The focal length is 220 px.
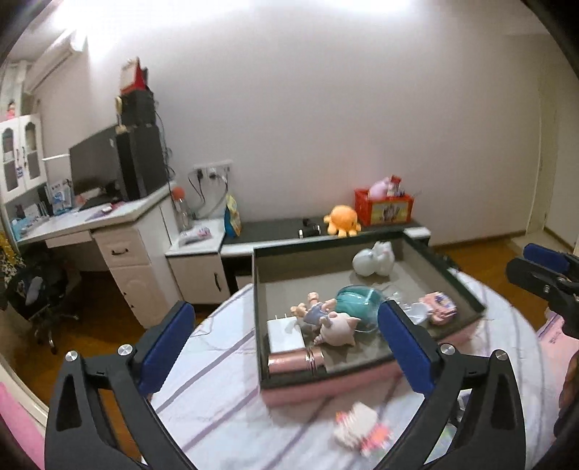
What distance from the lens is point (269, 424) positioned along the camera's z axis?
16.0 centimetres

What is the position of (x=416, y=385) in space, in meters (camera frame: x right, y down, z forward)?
(0.050, 0.056, 0.059)

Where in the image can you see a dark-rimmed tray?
[258, 286]

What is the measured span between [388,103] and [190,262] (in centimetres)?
147.5

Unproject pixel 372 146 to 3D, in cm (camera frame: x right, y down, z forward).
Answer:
(54.7, -56.7, 121.8)

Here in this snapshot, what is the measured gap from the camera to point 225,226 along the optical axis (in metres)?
1.19

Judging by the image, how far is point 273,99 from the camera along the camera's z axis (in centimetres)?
107.1

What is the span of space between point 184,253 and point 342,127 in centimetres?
111.4

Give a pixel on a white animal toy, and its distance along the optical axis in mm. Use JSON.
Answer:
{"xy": [373, 259], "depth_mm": 332}

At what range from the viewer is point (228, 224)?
1.18 metres

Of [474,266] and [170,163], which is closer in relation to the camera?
[170,163]

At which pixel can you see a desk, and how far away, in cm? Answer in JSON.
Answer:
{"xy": [109, 231], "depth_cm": 77.9}

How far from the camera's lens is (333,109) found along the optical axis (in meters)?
1.11

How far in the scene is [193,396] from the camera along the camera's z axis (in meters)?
0.18

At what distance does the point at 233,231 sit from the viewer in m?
1.20

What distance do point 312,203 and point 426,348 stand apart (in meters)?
1.33

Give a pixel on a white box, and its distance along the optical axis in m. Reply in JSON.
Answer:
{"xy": [286, 334], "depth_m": 0.241}

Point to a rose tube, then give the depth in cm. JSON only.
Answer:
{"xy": [295, 362], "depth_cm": 18.8}

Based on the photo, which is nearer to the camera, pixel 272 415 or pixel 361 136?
pixel 272 415

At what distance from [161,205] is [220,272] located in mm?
468

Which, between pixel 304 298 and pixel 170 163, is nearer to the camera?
pixel 304 298

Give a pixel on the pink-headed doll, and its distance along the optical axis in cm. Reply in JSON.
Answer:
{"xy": [328, 320], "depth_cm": 22.7}

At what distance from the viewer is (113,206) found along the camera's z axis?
2.958 feet
